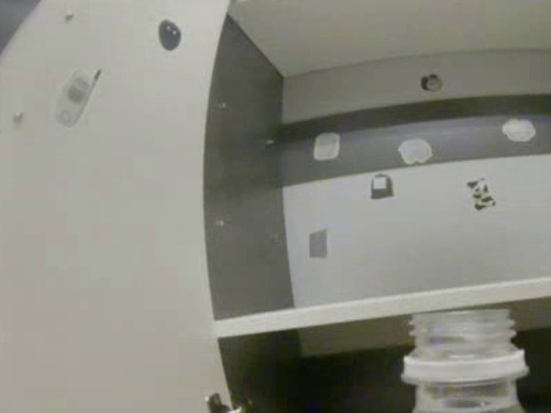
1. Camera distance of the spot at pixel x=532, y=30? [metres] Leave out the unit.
0.548
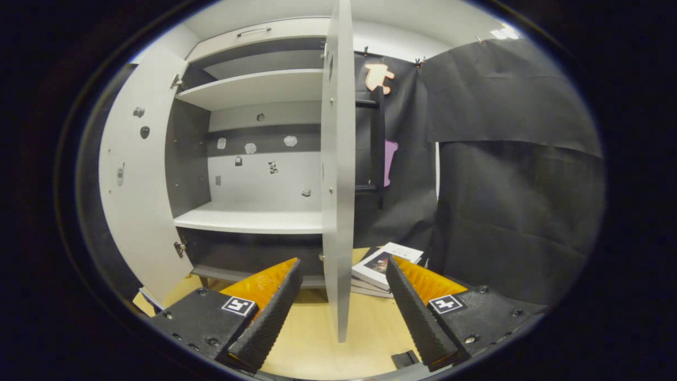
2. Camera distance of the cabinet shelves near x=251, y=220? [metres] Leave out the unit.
0.431
